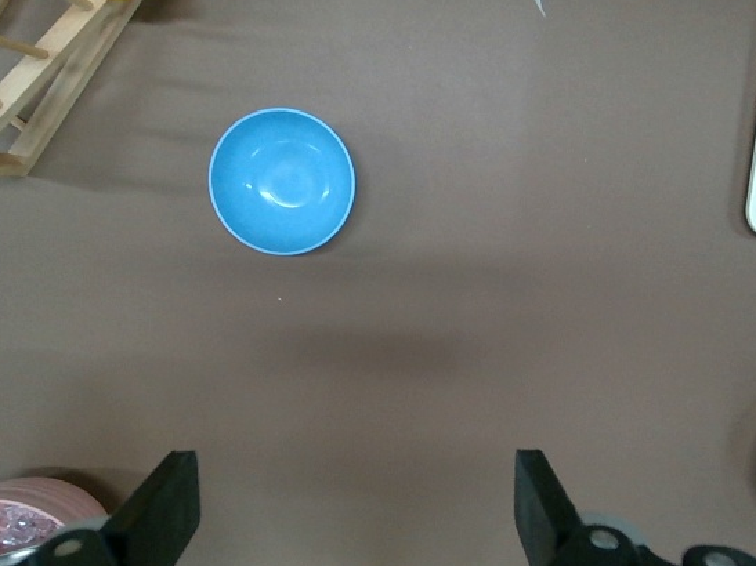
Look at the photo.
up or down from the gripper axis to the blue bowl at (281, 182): Up.
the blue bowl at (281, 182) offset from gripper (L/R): 10.1 cm to the left.
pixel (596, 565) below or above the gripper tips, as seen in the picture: Below.
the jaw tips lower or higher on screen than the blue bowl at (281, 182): Lower.
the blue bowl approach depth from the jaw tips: 37.5 cm.
